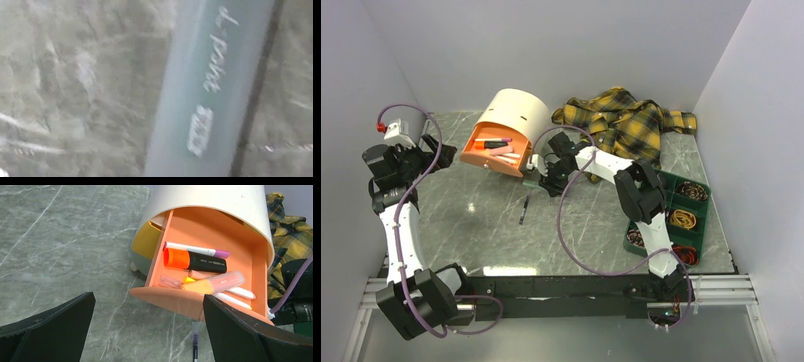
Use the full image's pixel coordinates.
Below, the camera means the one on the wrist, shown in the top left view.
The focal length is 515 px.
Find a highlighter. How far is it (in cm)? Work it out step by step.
Location: (213, 82)
Endpoints: (179, 4), (269, 25)
Span in the image = sqrt((269 - 179)**2 + (25 - 4)**2) = 92 px
True span ~ 2.5 cm
Distance = focal length * true span / span in the image = 515 * 2.5 / 92 = 14.0 cm
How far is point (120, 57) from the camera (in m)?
0.14
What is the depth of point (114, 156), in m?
0.15
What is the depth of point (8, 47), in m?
0.15
